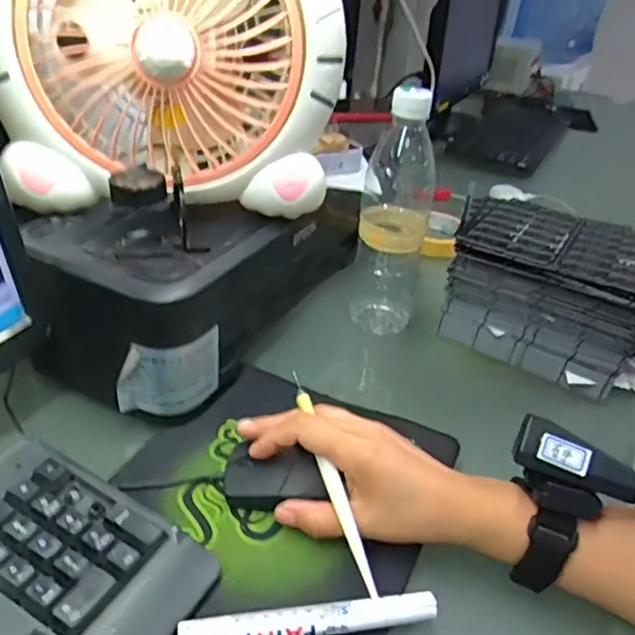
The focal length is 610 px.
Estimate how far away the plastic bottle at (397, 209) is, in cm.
57.2
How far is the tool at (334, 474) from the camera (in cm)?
38.8
